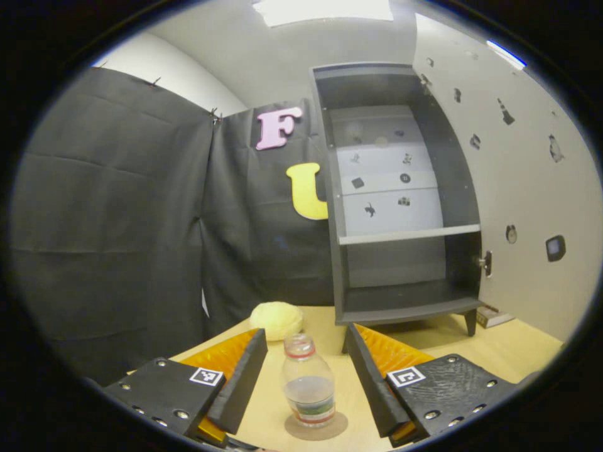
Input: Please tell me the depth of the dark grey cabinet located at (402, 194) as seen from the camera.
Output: About 66.8 cm.
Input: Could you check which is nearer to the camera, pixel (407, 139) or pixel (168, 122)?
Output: Pixel (407, 139).
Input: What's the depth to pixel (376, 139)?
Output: About 71.2 cm.
